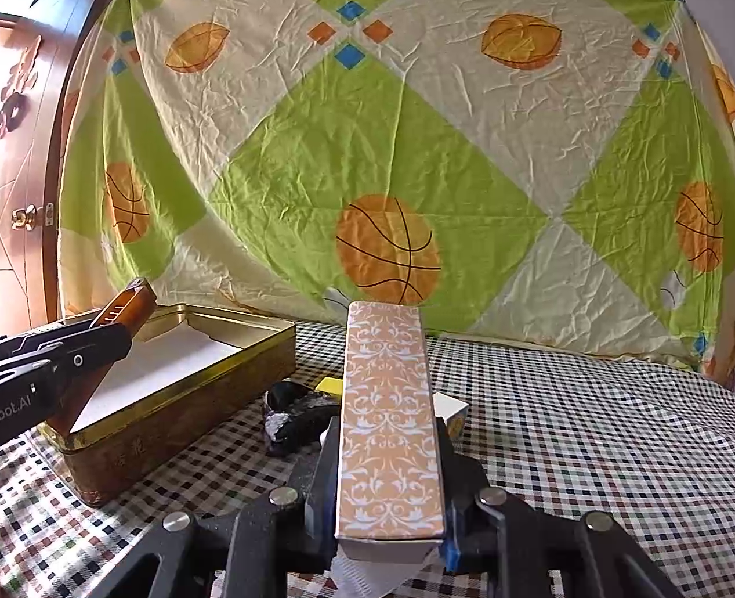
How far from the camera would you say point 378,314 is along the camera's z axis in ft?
0.383

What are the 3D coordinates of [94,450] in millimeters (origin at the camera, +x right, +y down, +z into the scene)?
(-161, 82, 148)

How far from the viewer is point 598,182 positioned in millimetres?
437

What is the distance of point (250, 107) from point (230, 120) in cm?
4.0

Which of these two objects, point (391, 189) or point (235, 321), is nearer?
point (235, 321)

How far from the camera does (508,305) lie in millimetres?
494

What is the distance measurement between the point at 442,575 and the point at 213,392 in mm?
209

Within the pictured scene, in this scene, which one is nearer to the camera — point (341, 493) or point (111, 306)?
point (341, 493)

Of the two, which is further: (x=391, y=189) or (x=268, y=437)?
(x=391, y=189)

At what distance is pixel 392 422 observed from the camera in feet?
0.287

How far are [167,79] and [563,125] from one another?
26.92 inches

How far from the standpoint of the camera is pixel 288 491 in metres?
0.075

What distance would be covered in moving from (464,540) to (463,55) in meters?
0.583

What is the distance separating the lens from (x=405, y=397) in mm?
93

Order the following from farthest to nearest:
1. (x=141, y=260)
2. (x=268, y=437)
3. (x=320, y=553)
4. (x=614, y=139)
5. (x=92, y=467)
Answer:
(x=141, y=260) > (x=614, y=139) > (x=268, y=437) > (x=92, y=467) > (x=320, y=553)

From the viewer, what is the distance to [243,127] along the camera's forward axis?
502mm

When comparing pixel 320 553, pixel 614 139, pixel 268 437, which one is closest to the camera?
pixel 320 553

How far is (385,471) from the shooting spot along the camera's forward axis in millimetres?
77

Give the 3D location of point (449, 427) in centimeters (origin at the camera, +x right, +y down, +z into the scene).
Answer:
(6.2, 9.6, 25.0)

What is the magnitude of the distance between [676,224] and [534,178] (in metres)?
0.275

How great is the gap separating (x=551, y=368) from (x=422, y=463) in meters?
0.438

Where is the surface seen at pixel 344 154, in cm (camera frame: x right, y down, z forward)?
(-3.4, -21.0, 48.9)

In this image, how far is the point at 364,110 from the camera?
475 millimetres
